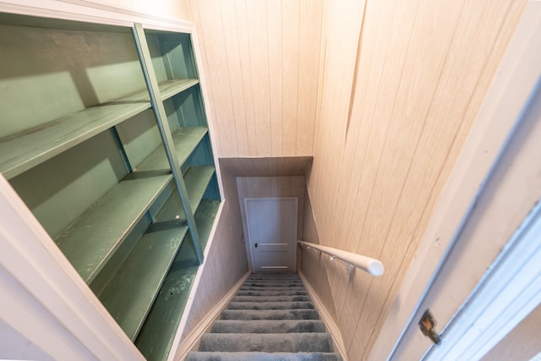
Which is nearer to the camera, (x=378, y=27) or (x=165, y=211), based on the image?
(x=378, y=27)

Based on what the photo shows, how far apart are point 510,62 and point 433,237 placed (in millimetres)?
346

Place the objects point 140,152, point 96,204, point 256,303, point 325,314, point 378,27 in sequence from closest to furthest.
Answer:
point 378,27, point 96,204, point 140,152, point 325,314, point 256,303

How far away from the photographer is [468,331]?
0.46m

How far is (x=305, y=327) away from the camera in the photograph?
1862 mm

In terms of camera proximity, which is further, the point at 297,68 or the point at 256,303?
the point at 256,303

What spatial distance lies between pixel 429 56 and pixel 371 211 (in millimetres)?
580

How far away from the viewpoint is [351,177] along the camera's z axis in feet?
4.00

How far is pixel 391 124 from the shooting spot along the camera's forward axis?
2.59ft

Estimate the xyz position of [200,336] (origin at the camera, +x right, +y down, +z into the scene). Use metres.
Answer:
(-0.53, 1.18, 1.73)

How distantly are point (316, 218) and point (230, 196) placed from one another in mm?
1296

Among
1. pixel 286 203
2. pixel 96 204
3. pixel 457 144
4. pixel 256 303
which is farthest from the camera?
pixel 286 203

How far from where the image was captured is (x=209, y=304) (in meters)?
2.07

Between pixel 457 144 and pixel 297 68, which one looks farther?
pixel 297 68

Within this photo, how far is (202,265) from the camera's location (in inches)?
72.1

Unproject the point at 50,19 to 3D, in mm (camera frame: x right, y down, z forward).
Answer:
(-752, -549, 777)

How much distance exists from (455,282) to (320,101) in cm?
186

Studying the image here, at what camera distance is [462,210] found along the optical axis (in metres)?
0.42

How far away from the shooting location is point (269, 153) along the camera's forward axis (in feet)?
8.47

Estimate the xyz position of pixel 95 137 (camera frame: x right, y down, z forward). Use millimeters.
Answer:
(-886, -219, 1155)

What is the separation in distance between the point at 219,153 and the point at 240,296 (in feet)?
6.19

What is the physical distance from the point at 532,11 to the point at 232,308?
2.87m

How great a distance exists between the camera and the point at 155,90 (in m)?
1.19
